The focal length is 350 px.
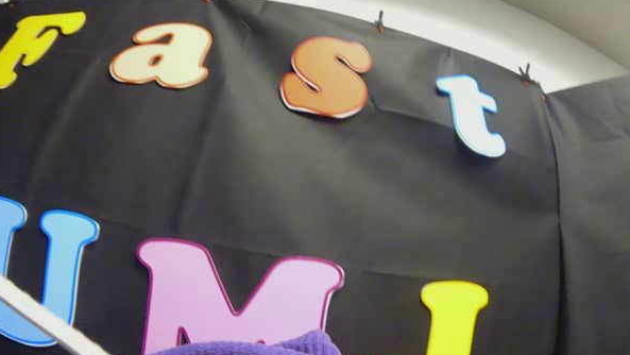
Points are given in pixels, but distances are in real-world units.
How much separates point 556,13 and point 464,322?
2.143 m

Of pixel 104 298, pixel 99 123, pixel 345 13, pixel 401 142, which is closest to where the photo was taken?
pixel 104 298

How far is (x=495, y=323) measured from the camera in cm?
53.8

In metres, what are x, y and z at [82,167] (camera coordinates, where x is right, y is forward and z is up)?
(-0.405, 0.490, 0.027)

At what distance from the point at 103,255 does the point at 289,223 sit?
1.021ft

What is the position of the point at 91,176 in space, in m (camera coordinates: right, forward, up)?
(-0.381, 0.489, 0.008)

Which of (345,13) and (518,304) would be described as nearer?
(518,304)

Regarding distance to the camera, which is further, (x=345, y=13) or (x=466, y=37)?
(x=466, y=37)

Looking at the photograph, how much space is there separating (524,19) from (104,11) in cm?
202.1

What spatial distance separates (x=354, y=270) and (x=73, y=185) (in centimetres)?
50.5

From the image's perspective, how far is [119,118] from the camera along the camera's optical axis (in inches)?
21.49

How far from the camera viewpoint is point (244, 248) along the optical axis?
1.659 ft

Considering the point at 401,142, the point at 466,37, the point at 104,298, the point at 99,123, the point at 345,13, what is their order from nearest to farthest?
the point at 104,298
the point at 99,123
the point at 401,142
the point at 345,13
the point at 466,37

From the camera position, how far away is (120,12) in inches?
25.67

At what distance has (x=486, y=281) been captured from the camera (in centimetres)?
57.7

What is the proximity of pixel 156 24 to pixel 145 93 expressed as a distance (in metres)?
0.240

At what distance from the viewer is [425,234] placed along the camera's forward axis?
590 millimetres

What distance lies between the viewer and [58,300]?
1.268 feet

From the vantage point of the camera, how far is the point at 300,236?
53.4 centimetres

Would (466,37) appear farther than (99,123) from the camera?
Yes

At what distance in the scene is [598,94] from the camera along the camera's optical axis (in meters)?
0.798

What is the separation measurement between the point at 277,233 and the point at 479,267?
1.305ft

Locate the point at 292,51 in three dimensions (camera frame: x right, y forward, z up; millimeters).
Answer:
(-53, 711, 319)
